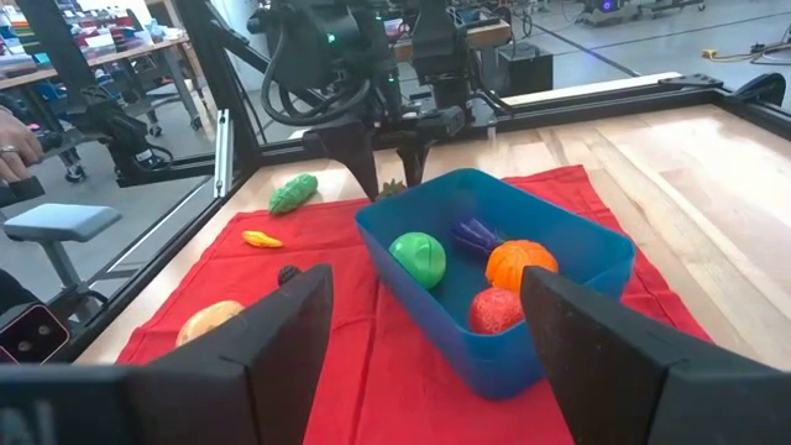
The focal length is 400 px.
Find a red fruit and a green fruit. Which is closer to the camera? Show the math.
Red fruit: at (496, 309), depth ~ 26.0 cm
Green fruit: at (289, 197), depth ~ 53.4 cm
Comparison: 26.0 < 53.4
Closer to the camera: red fruit
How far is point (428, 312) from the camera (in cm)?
26.4
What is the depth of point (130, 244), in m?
2.482
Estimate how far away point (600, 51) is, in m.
3.903
